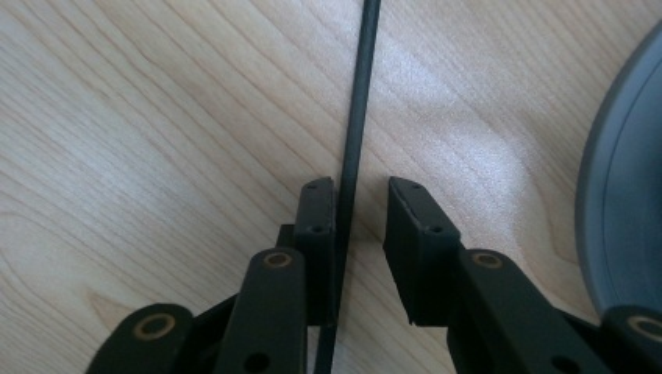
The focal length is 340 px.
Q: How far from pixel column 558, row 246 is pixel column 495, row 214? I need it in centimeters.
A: I'd say 2.4 centimeters.
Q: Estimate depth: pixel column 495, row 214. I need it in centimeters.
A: 11.1 centimeters from the camera.
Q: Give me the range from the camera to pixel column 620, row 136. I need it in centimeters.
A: I'd estimate 10.4 centimeters.
